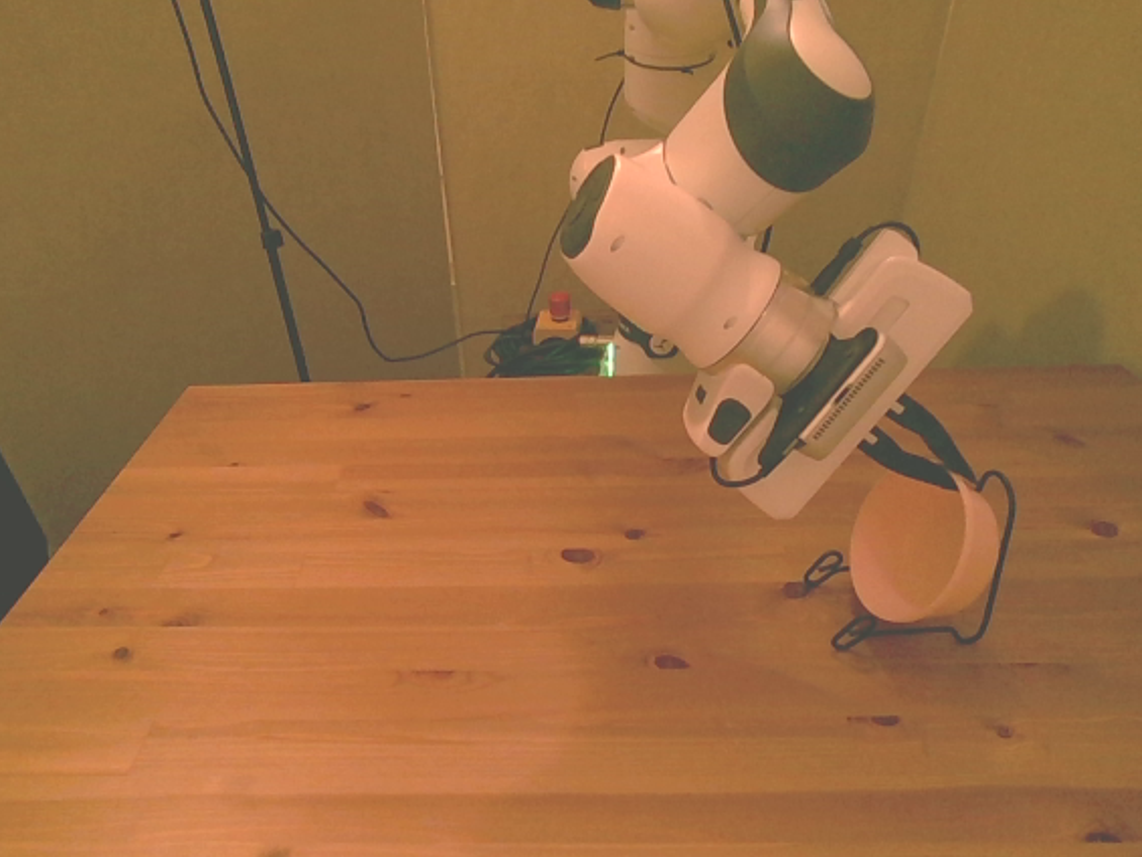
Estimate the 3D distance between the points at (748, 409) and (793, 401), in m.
0.038
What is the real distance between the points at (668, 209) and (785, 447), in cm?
18.6
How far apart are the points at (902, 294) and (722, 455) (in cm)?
15.5
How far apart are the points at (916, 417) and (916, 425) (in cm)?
0.6
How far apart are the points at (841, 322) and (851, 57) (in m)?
0.159
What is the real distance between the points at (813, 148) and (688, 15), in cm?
23.6
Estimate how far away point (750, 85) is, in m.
0.471
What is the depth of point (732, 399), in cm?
52.9
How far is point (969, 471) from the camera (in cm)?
57.1
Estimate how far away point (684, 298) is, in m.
0.498
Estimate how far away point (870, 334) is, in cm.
53.3
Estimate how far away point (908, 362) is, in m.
0.536
